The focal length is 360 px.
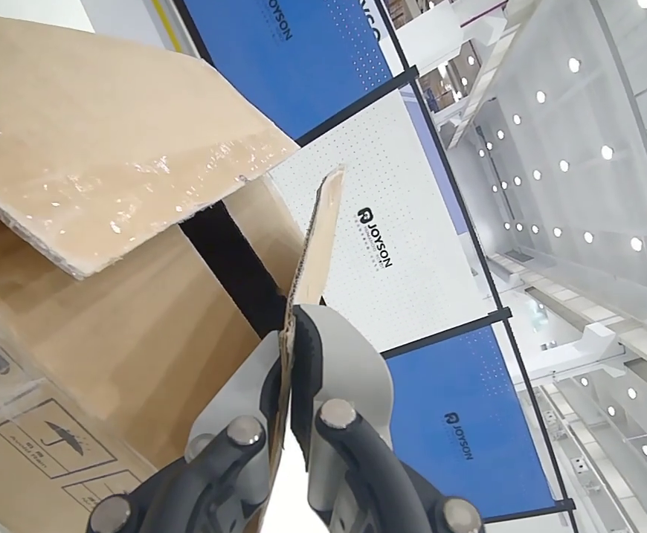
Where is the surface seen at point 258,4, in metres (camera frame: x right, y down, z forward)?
(-0.406, -1.571, 2.306)

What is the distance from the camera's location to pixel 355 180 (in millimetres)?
2388

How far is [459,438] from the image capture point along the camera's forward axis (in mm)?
2529

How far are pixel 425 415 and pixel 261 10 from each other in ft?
9.499

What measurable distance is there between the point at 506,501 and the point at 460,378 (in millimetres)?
1044

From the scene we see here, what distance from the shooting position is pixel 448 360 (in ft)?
8.092

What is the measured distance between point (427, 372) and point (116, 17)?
2.747 m

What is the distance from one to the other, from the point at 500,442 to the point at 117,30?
3371 millimetres

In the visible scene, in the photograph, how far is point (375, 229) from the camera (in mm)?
2417

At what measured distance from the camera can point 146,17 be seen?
2.080 meters

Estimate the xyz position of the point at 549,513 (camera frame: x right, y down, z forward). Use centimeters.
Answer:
(163.1, 177.6, 241.4)

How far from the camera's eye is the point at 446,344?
2455mm

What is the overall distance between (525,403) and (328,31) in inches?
105.46

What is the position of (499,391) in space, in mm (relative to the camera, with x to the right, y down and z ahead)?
(1187, 874, 2428)

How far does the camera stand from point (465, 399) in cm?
248.4

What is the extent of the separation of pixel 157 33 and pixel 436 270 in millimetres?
2191

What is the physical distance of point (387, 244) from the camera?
7.954 feet

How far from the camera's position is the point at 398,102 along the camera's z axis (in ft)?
7.431
